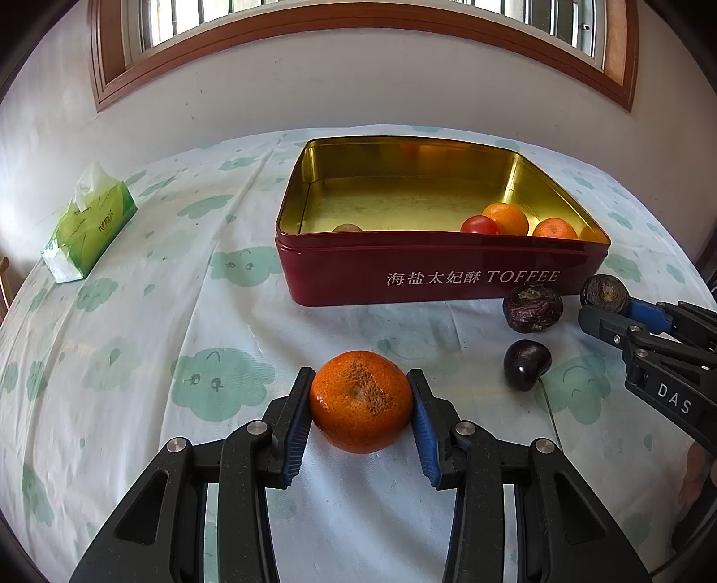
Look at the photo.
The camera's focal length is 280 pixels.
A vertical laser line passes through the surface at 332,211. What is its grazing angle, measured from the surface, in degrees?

89

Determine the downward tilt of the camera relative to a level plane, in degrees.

48

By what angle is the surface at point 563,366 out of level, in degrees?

0

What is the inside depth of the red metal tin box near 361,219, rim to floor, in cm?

4.8

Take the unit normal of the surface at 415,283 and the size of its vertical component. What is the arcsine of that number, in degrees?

1

